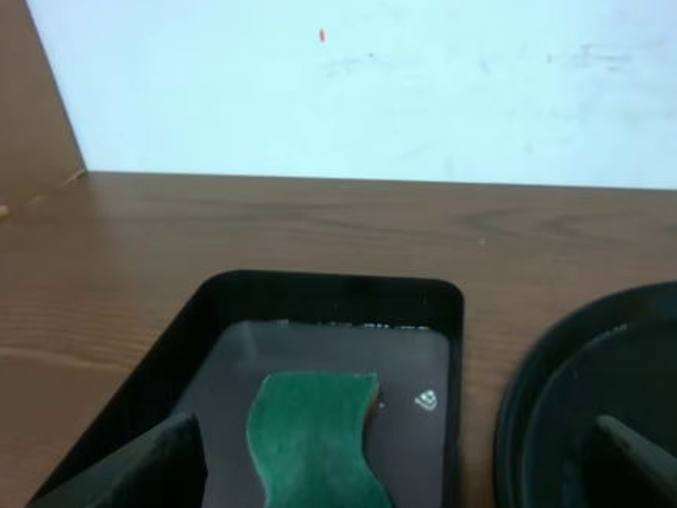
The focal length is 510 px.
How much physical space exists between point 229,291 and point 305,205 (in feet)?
0.700

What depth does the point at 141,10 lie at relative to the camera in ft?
1.940

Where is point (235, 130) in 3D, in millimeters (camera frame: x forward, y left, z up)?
(641, 122, 150)

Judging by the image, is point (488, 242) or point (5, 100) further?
point (5, 100)

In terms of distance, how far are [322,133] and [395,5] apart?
163 mm

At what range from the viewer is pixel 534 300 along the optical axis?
391 millimetres

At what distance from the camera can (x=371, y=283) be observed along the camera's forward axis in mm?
367

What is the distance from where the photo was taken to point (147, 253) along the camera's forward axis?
20.50 inches

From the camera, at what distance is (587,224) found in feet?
1.597

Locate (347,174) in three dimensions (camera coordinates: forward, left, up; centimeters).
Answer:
(63.2, -1.3, 9.7)

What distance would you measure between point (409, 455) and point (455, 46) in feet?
1.365

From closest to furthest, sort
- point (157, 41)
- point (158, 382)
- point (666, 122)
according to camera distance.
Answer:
point (158, 382), point (666, 122), point (157, 41)

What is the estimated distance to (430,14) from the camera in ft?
1.687

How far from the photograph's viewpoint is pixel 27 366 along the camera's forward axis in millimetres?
388

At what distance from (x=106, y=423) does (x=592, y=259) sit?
388 millimetres

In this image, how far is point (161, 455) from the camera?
0.083 metres

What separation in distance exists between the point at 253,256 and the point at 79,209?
265 mm

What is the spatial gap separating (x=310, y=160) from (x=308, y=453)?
436mm

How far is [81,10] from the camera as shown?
24.06 inches

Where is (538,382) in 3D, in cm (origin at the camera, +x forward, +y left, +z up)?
(30.7, -12.5, -8.0)

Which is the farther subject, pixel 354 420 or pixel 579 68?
pixel 579 68

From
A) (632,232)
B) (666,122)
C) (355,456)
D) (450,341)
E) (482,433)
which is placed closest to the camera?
(355,456)

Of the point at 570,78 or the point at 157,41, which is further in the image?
the point at 157,41
